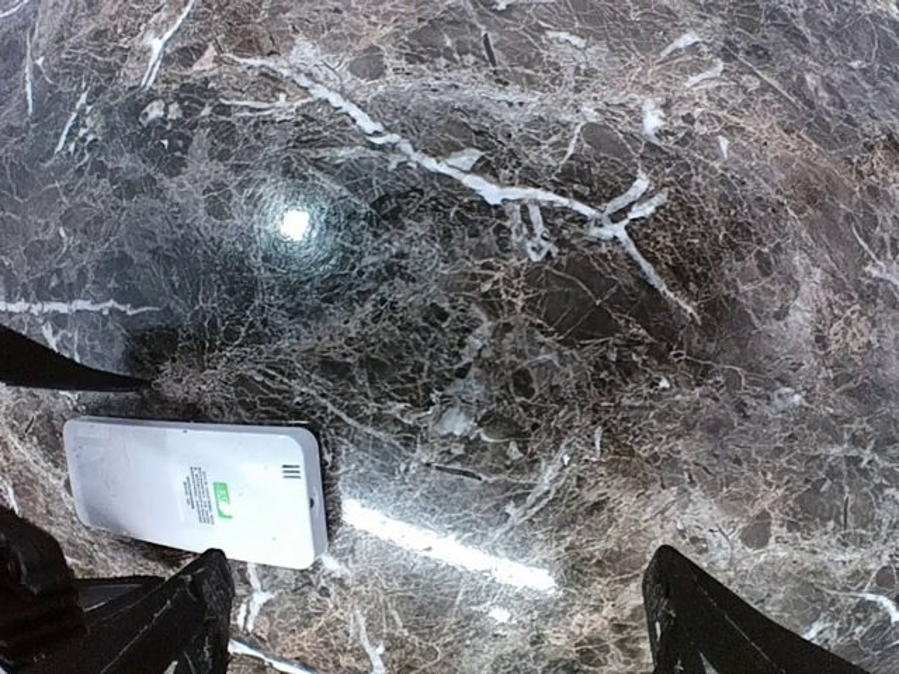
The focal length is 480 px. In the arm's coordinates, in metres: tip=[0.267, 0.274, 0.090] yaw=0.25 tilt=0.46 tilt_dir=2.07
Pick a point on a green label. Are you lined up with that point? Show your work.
Green label: pixel (222, 501)
Where the gripper would land: (464, 479)
Error right in the picture ≈ -0.093 m
Error up in the picture ≈ -0.011 m
Picture right, in the arm's axes = (cos(yaw), sin(yaw)) = (cos(0.25), sin(0.25)) = (0.969, 0.247)
Picture up, in the arm's axes = (-sin(yaw), cos(yaw)) = (-0.247, 0.969)
Move = error right · picture right + error up · picture up = -0.093 · (0.969, 0.247) + (-0.011) · (-0.247, 0.969) = (-0.087, -0.034) m
Goal = tip + move = (0.267, 0.274) + (-0.087, -0.034) = (0.180, 0.240) m
Length of the move = √((-0.087)² + (-0.034)²) = 0.093 m
Lined up (within 0.02 m)? 0.093 ≥ 0.02, so no
